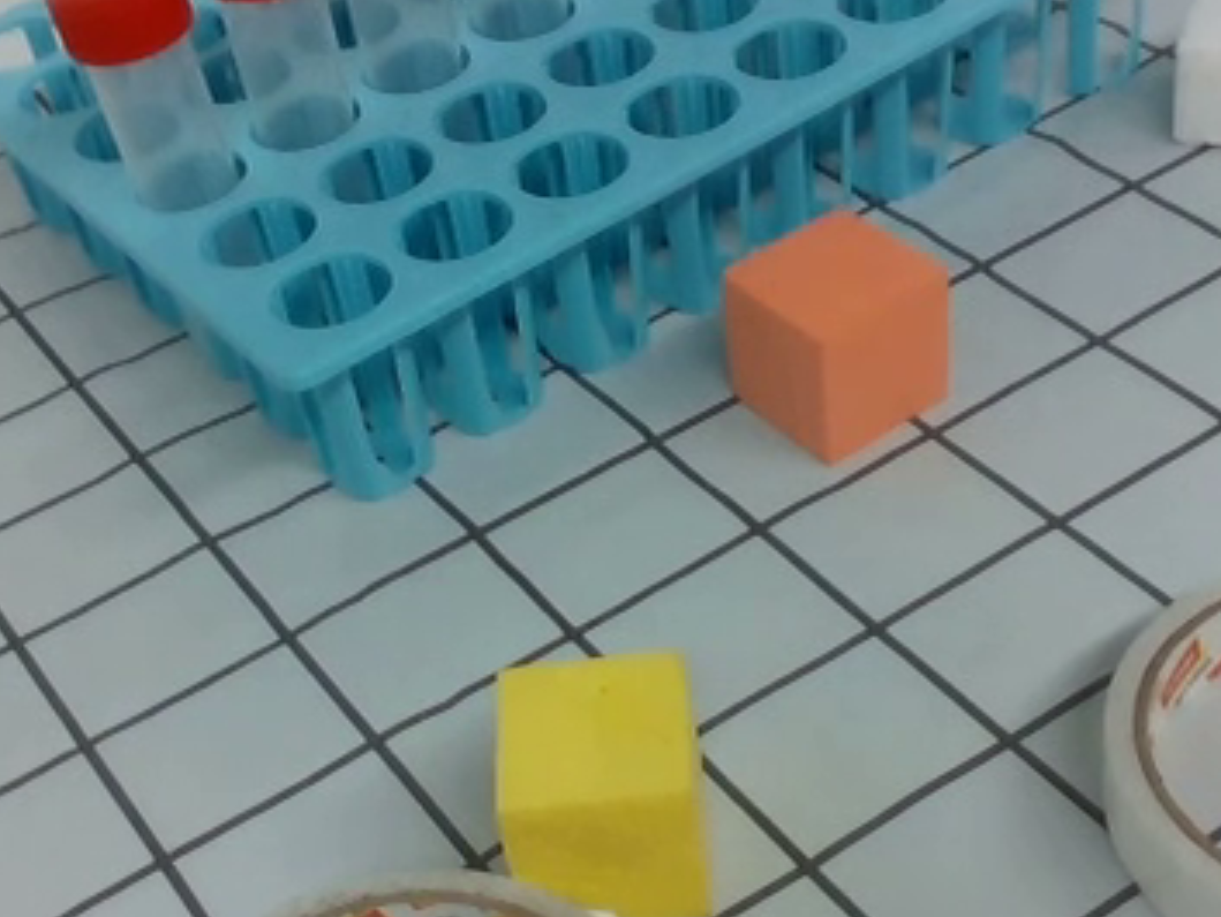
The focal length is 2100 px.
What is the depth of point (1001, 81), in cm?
53.5
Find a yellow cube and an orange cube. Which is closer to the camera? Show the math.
Yellow cube: pixel (603, 818), depth ≈ 35.6 cm
Orange cube: pixel (842, 309), depth ≈ 44.7 cm
Comparison: 35.6 < 44.7
Answer: yellow cube
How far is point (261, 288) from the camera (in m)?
0.457
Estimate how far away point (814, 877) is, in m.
0.381
